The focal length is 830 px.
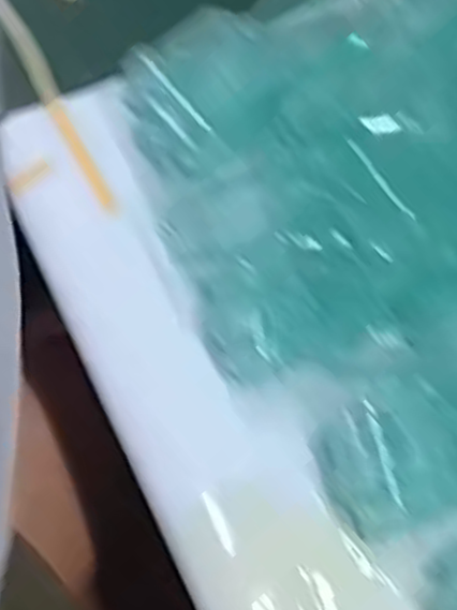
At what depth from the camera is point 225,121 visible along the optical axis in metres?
0.374

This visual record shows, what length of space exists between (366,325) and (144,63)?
150mm

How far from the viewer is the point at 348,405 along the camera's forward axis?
0.369m

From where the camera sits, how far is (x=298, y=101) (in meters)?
0.377

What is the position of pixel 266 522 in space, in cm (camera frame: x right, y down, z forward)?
(1.6, 9.7, 36.9)

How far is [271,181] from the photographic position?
1.227 ft

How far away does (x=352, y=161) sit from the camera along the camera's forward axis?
362 millimetres

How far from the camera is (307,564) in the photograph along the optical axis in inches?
14.36

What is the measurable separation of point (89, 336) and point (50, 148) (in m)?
0.092

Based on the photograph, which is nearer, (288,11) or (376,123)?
(376,123)

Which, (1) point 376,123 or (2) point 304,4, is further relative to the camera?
(2) point 304,4

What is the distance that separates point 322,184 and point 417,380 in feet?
0.309

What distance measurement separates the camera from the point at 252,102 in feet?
1.230

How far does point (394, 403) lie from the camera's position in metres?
0.367

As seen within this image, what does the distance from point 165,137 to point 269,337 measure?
10.0cm

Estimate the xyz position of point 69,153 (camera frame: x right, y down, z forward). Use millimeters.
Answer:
(-77, -73, 399)

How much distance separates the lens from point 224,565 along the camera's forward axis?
0.366m

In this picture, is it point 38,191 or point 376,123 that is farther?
point 38,191

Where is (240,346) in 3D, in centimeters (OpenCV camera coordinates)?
(0.5, 1.9, 37.1)

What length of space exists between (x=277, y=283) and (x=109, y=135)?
0.376ft

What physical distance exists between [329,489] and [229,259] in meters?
0.110
